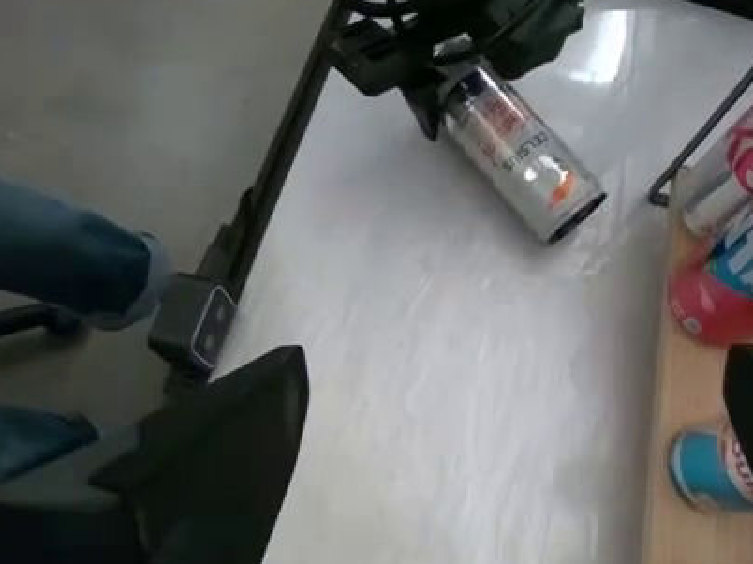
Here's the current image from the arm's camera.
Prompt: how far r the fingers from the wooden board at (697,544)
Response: 28.9 centimetres

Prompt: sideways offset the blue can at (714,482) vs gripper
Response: 12.0 centimetres to the right

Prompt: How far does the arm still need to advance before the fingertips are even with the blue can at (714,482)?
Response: 15.7 centimetres

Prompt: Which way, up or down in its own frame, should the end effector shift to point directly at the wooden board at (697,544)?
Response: down

